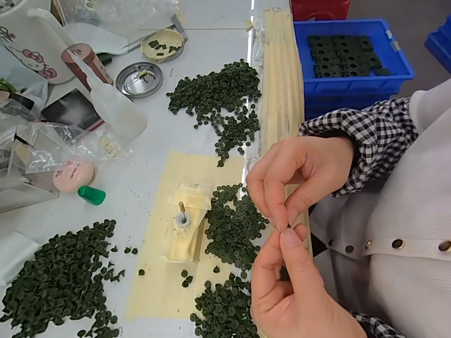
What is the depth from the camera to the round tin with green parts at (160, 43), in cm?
39.8
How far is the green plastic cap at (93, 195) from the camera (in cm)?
26.8
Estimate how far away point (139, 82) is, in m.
0.362
